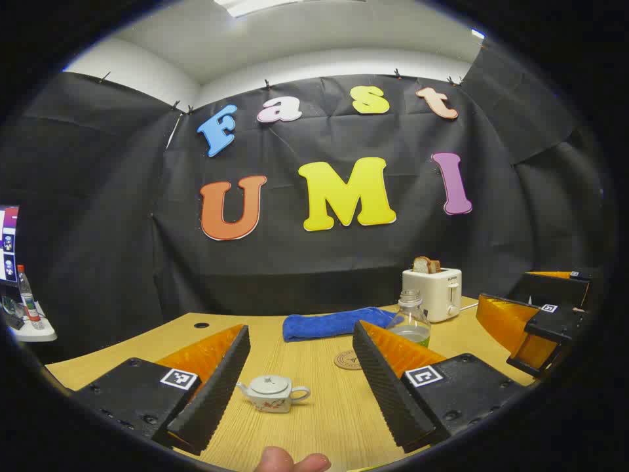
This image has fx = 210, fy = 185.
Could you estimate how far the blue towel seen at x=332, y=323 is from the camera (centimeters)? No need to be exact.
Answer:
~54cm.
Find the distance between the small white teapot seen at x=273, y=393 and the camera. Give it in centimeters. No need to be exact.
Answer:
~19cm.
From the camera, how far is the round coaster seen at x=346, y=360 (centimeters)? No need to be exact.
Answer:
~35cm.
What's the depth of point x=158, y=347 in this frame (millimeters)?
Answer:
~349mm.
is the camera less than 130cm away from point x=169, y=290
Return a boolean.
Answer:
True
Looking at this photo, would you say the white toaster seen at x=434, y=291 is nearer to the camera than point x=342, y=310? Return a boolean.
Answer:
True
